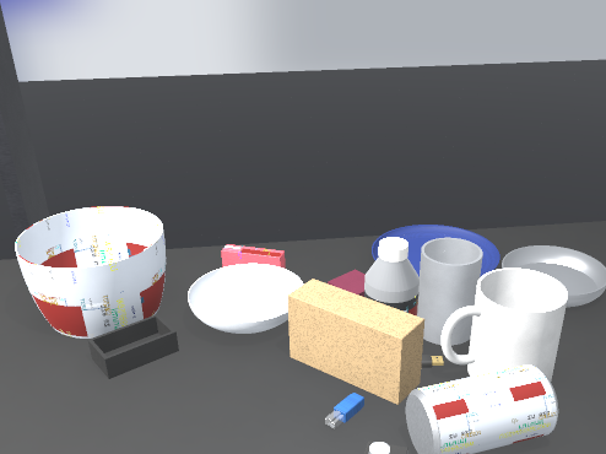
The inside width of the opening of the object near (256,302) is 13 cm.
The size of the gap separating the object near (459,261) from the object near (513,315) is 2 cm.
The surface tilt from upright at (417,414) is 0 degrees.
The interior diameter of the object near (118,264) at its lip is 16 cm.
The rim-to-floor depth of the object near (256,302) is 3 cm.
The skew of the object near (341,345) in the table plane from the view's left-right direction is 38 degrees.
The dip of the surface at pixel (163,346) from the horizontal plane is 90 degrees.
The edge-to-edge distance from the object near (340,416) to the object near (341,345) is 2 cm.
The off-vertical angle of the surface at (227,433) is 90 degrees.
